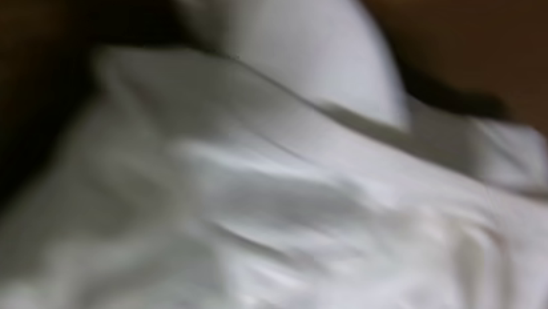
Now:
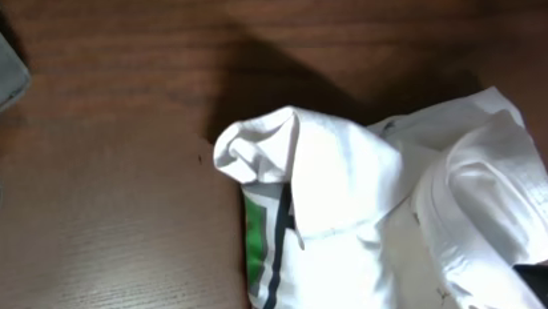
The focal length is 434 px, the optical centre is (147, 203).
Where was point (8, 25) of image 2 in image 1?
out of view
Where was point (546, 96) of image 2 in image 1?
out of view
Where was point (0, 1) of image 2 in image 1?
out of view
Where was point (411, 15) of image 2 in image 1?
out of view
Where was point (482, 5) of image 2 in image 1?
out of view
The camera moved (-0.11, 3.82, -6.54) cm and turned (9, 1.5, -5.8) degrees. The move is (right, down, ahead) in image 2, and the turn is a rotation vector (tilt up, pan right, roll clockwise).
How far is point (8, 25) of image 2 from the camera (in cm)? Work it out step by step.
Same point in image 1: out of view, so can't triangulate
Depth by eye: about 25.9 cm
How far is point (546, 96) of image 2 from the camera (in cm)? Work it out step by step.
Same point in image 1: out of view, so can't triangulate
Depth by eye: about 32.5 cm
